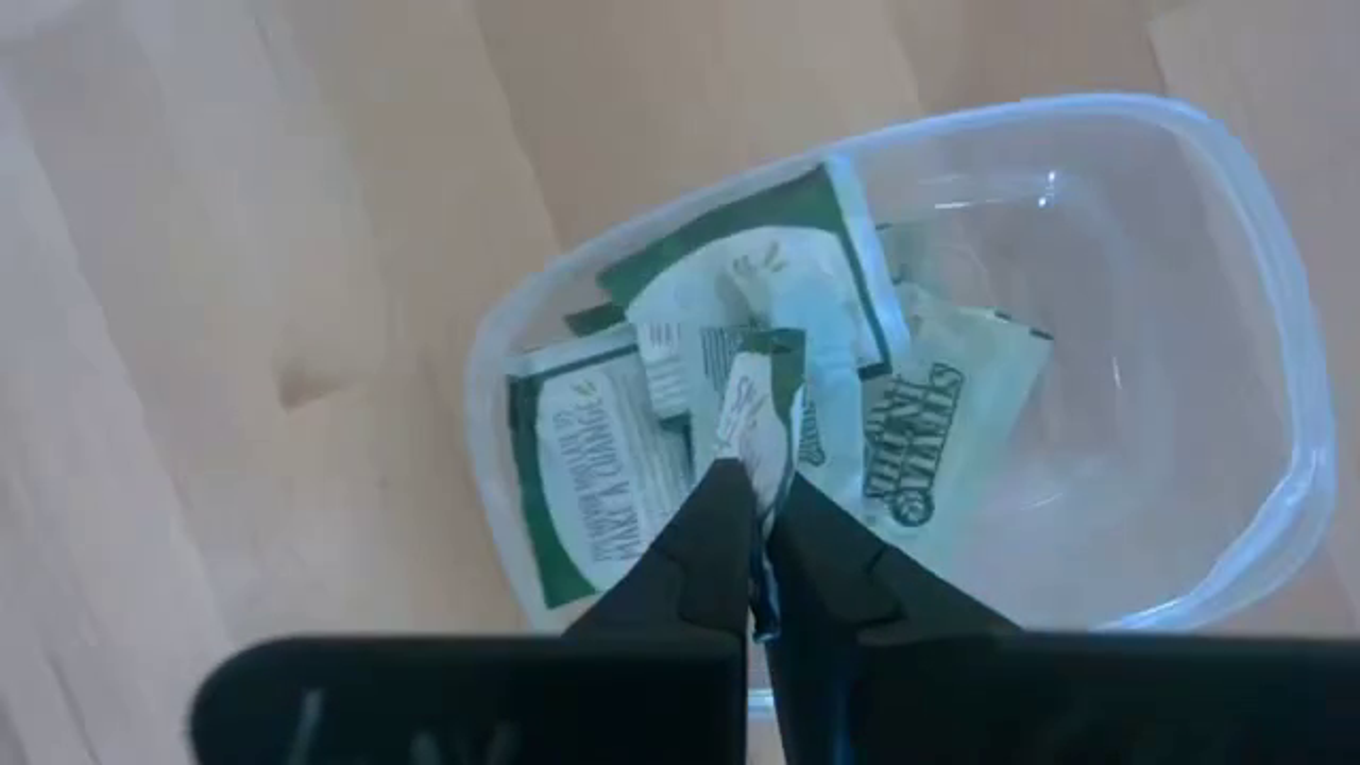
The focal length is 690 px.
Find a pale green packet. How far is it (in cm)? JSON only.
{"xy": [946, 404], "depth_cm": 13.7}
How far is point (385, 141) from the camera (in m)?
0.18
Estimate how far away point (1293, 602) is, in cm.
15.6
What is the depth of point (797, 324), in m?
0.13
